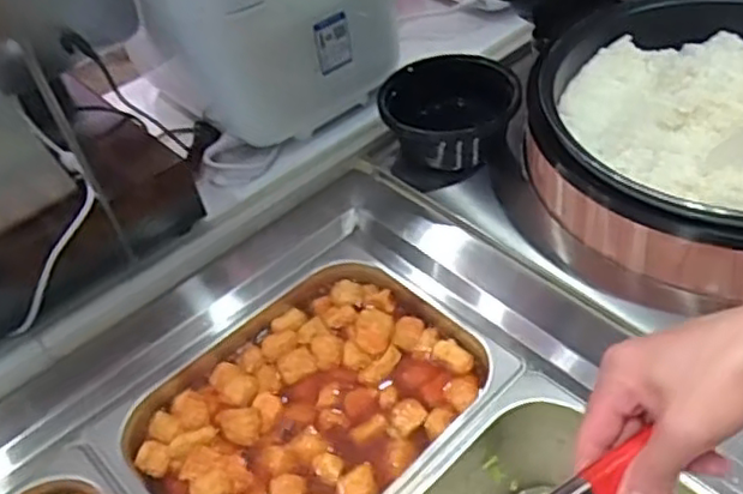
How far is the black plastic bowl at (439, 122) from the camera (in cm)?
87.7
